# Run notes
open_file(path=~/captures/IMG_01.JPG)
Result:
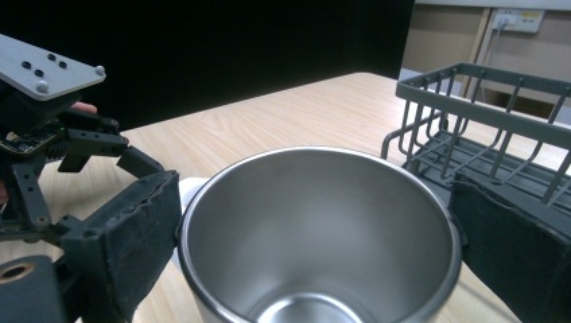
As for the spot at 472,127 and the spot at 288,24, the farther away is the spot at 288,24.
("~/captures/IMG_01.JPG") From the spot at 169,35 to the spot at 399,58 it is 40.3 inches.
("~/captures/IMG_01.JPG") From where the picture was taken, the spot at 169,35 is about 30.5 inches away.
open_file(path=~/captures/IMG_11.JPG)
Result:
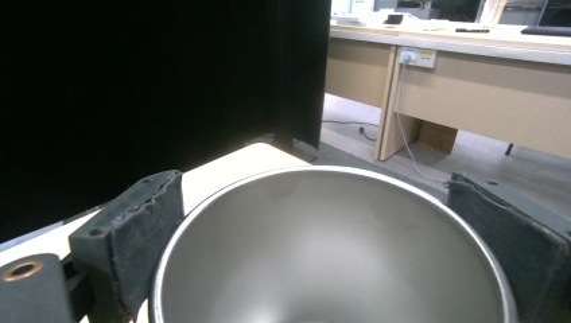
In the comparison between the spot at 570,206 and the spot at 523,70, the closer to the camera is the spot at 523,70.
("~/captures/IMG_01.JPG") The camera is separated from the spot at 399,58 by 53.1 inches.
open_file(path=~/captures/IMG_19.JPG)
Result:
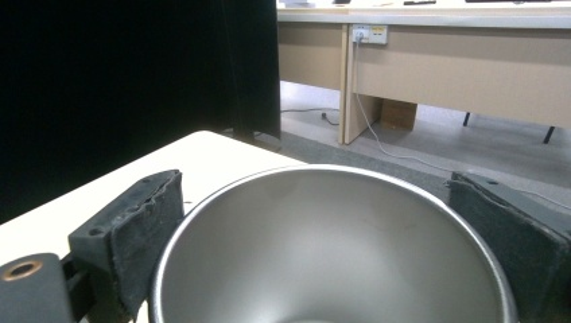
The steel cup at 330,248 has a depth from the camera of 4.1 inches.
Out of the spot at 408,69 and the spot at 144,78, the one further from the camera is the spot at 408,69.
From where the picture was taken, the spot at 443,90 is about 51.8 inches away.
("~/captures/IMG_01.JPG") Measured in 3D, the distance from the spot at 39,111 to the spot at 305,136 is 10.0 inches.
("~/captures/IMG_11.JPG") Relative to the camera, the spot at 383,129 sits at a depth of 66.6 inches.
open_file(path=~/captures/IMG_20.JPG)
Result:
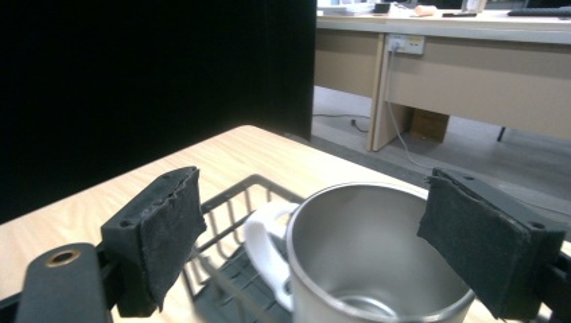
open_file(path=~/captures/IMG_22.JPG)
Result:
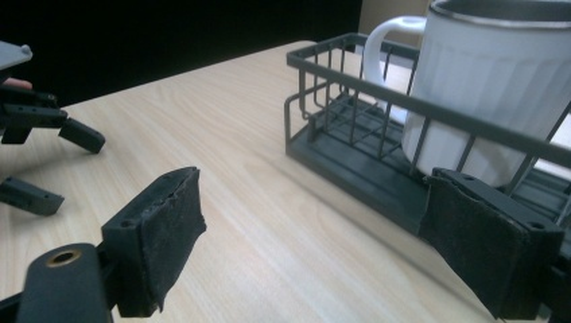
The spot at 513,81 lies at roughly 5.6 inches from the camera.
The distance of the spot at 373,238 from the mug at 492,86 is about 5.0 inches.
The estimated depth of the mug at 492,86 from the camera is 5.8 inches.
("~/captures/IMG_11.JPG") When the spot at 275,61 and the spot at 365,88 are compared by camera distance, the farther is the spot at 365,88.
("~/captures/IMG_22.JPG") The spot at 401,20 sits 7.5 inches from the camera.
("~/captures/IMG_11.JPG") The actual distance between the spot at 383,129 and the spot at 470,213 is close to 67.0 inches.
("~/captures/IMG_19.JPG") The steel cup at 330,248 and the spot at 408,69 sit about 57.2 inches from each other.
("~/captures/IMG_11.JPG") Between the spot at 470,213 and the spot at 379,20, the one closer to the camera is the spot at 470,213.
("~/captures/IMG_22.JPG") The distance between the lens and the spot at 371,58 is 8.6 inches.
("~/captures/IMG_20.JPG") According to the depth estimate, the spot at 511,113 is 48.6 inches from the camera.
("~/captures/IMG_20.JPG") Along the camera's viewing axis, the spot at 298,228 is 6.0 inches out.
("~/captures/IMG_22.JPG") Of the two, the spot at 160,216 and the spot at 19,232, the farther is the spot at 19,232.
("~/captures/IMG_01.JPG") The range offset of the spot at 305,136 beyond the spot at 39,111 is 7.3 inches.
